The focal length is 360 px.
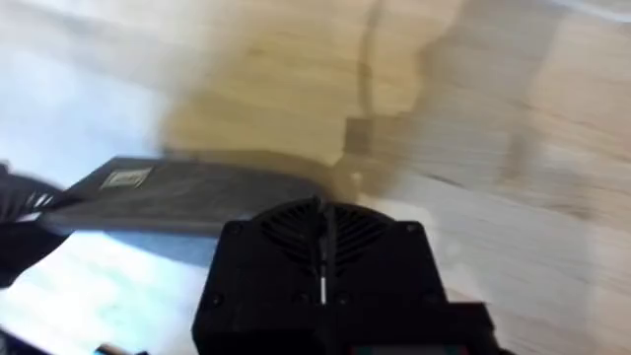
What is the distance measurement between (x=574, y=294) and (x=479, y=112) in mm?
164

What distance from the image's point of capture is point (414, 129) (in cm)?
26.4

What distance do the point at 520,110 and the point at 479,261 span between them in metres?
0.12

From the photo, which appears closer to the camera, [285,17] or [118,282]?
[285,17]

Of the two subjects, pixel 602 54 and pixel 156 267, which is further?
pixel 156 267

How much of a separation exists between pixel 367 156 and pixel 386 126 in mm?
29

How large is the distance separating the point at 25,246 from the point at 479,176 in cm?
34.2

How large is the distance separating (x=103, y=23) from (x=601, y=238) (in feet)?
1.40

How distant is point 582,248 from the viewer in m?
0.26

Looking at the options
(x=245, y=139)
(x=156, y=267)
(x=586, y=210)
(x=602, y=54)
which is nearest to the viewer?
(x=602, y=54)

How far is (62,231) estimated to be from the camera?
10.77 inches

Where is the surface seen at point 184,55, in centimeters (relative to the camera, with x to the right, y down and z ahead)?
(-11.2, -9.7, 29.8)

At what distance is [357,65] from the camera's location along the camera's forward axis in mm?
259

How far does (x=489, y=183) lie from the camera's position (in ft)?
0.86

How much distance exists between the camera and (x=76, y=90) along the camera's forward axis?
0.35m

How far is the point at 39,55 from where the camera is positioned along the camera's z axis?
13.64 inches

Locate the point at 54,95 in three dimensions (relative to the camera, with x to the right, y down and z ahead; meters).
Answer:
(-0.265, -0.078, 0.361)

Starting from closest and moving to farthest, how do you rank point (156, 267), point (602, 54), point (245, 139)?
point (602, 54)
point (245, 139)
point (156, 267)

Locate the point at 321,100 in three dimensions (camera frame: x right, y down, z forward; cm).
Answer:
(0.2, -5.6, 27.7)

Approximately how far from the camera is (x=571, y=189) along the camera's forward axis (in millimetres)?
248

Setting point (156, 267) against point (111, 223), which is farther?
point (156, 267)

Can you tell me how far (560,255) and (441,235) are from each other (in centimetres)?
8.6

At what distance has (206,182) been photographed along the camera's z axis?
0.29 m
